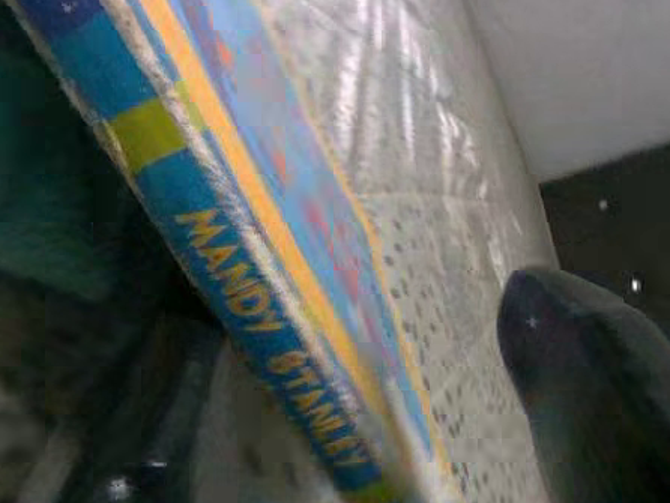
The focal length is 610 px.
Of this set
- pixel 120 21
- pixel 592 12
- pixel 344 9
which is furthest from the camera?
pixel 592 12

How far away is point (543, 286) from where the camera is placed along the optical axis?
3.59 inches

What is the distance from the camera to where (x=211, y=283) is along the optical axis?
7.0 centimetres

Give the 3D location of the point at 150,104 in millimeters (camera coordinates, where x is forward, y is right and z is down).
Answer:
(63, -19, -15)

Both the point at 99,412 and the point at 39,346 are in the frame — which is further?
the point at 39,346

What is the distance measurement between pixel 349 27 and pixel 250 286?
0.861ft

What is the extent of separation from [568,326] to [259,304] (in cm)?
4.0

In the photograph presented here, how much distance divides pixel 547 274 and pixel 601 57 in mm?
902

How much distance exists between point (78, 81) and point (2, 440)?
0.049 meters

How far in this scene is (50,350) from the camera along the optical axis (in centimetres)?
8.8

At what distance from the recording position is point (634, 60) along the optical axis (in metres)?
0.872

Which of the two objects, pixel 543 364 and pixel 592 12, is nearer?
pixel 543 364

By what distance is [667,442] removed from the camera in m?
0.061

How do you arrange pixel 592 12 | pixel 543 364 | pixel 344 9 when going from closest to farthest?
pixel 543 364 < pixel 344 9 < pixel 592 12

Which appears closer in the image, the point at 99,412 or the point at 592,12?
the point at 99,412

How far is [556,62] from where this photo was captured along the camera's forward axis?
0.884 m

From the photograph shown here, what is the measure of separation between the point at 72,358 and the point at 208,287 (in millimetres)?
34

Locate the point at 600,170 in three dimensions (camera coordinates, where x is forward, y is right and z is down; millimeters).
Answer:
(929, 406, -124)

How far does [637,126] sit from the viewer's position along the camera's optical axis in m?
0.922

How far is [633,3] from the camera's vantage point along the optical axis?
838 mm

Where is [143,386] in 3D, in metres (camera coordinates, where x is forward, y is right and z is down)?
(0.068, -0.021, 0.015)

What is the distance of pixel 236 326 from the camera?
0.072 m

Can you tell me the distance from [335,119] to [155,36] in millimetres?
184
